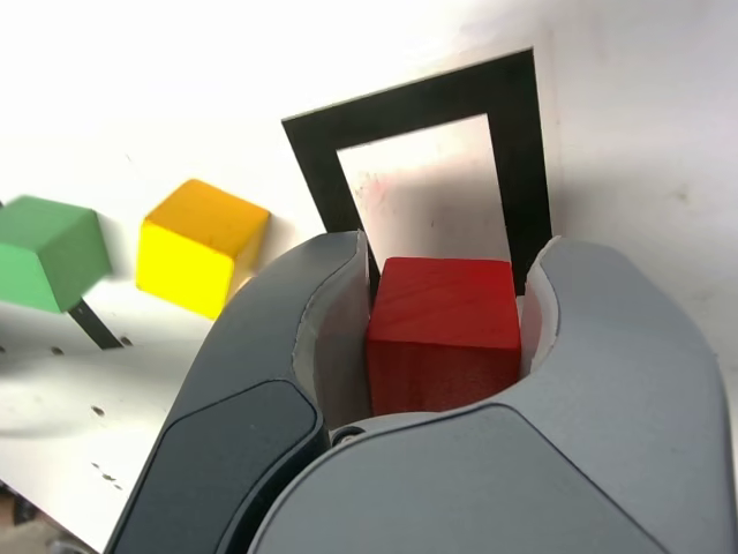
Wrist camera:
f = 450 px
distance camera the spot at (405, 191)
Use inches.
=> The spot at (405, 191) sits about 7.6in away.
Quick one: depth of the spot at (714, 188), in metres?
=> About 0.169m from the camera.
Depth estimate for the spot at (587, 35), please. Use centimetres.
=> It's about 14.7cm away.
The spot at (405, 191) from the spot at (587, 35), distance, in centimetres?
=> That's roughly 8.4cm.
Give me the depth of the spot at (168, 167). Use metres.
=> 0.206m from the camera.
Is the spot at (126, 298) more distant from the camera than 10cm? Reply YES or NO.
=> YES
